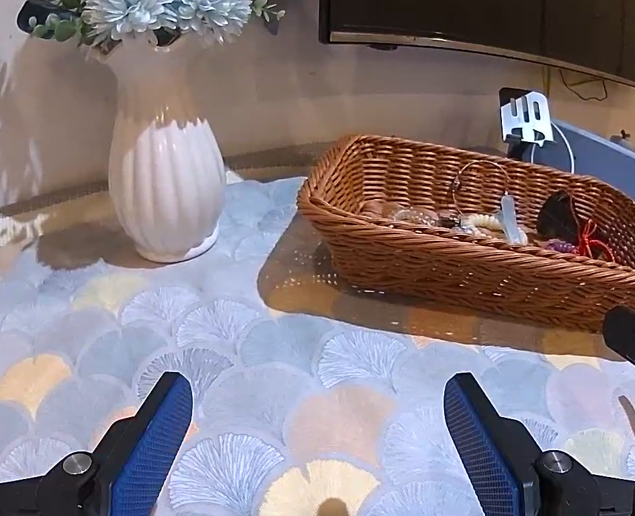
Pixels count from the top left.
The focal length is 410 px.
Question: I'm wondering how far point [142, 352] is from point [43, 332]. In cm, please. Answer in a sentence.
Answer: distance from point [43, 332] to point [142, 352] is roughly 8.6 cm

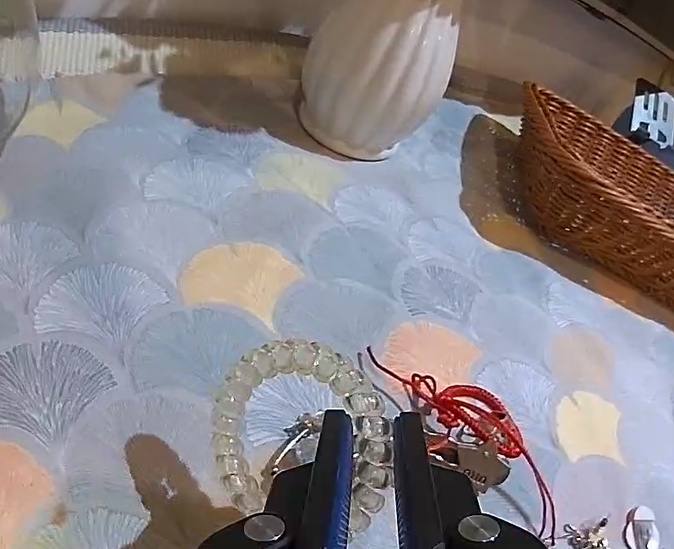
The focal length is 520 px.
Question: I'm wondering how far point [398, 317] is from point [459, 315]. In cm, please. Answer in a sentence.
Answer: distance from point [459, 315] to point [398, 317] is roughly 3.8 cm

